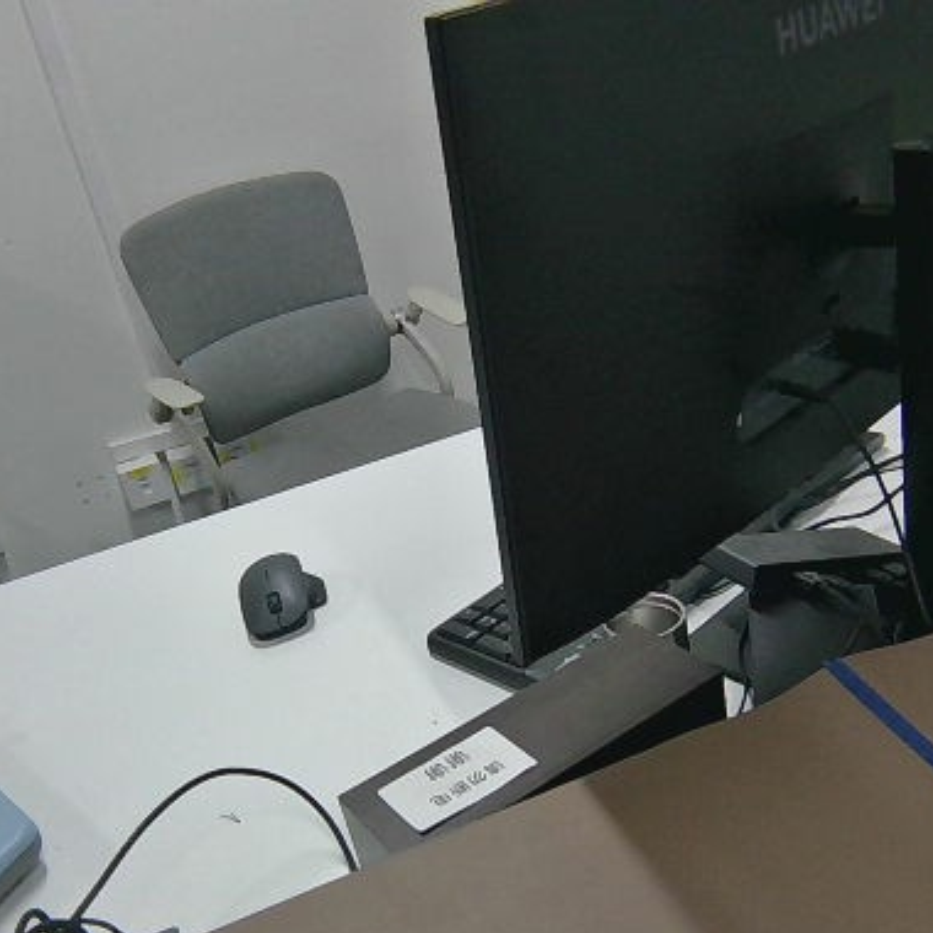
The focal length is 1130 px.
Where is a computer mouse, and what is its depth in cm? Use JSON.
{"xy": [281, 595], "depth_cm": 94.1}
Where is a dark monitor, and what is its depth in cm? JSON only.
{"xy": [669, 165], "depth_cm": 54.0}
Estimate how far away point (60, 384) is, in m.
2.247
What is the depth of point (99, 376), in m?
2.270
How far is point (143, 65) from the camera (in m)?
2.063
